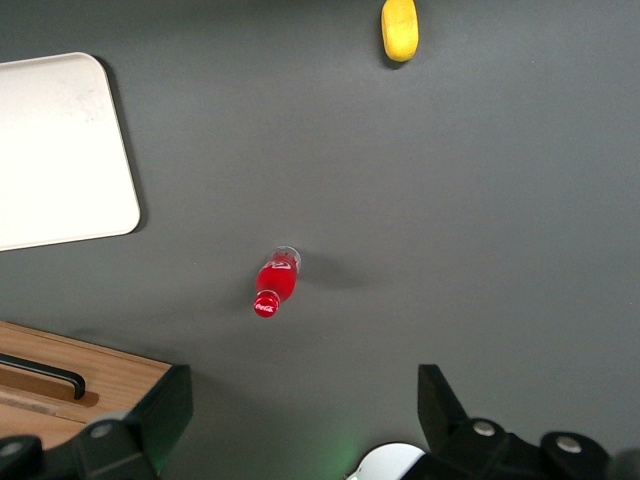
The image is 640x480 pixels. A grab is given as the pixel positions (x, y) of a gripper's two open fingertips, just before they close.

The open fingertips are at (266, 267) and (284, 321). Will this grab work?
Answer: Yes

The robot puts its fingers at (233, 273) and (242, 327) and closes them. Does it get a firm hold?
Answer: No

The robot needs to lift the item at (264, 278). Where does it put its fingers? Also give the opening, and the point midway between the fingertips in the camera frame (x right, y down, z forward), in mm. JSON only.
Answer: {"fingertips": [[241, 307], [298, 290]], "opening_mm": 75, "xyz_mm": [-67, 71, 473]}

